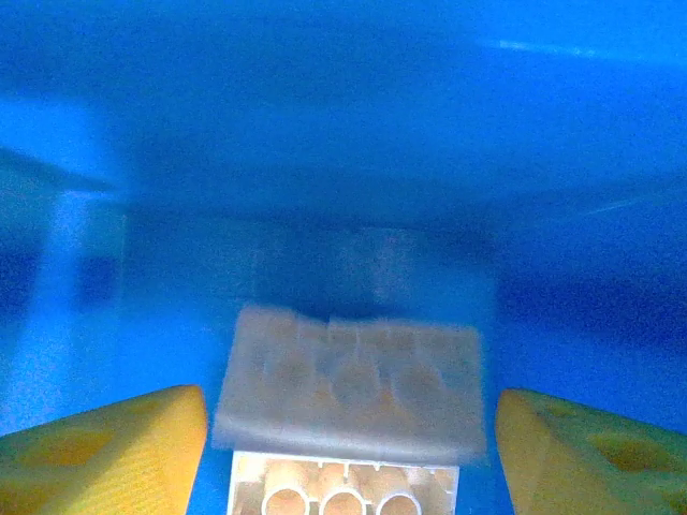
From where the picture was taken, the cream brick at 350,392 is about 11.9 cm away.
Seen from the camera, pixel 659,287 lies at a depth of 8.4 cm.
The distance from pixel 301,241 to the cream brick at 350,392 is 5.0 cm.
